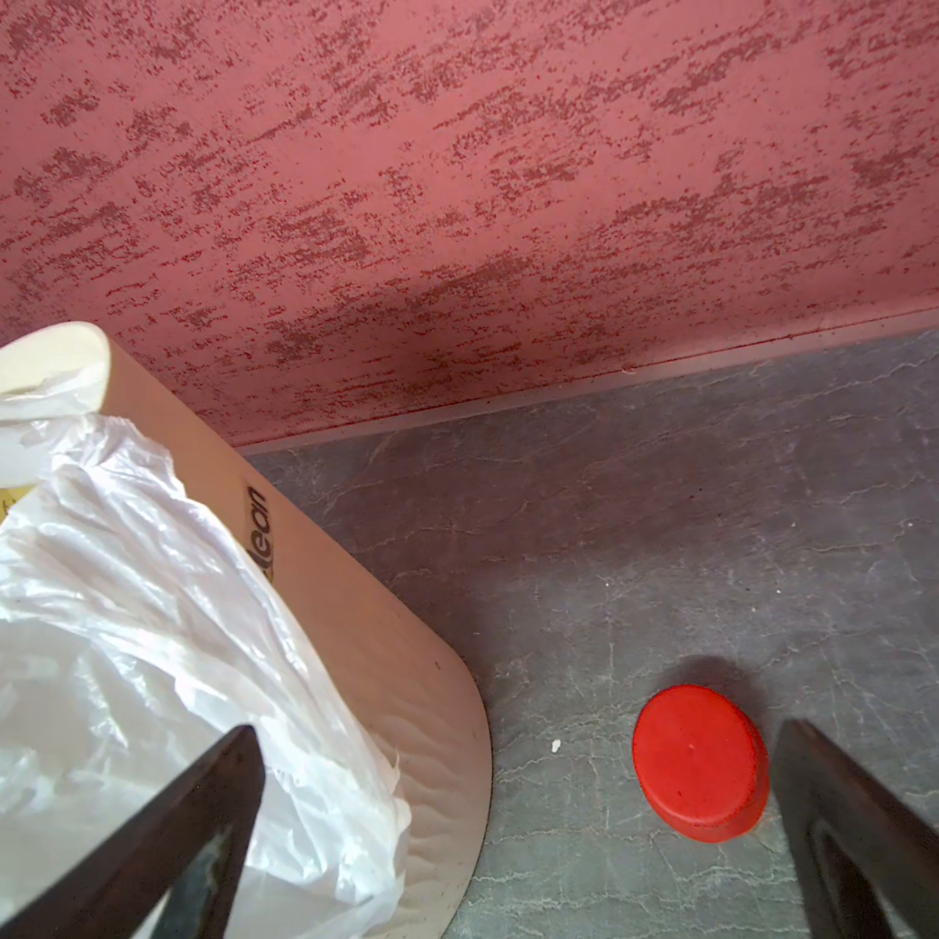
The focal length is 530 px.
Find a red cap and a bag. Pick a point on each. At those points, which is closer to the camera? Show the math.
Red cap: at (696, 745), depth ≈ 28.0 cm
Bag: at (116, 634), depth ≈ 11.3 cm
Comparison: 11.3 < 28.0
Closer to the camera: bag
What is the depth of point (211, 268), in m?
0.483
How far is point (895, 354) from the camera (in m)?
0.383
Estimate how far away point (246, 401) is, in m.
0.641
